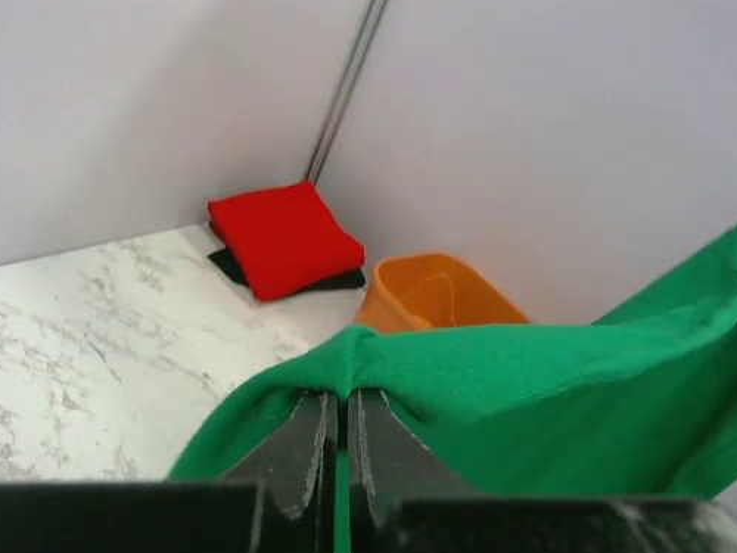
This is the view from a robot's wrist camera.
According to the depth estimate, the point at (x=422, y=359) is 130 mm from the camera.
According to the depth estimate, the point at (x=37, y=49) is 696 mm from the camera.
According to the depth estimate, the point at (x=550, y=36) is 891 mm from the camera.
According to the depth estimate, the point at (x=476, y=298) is 1066 mm from the camera.
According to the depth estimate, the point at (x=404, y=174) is 1119 mm from the camera.
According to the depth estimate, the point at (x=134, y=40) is 782 mm from the camera.
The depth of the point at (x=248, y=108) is 1015 mm.
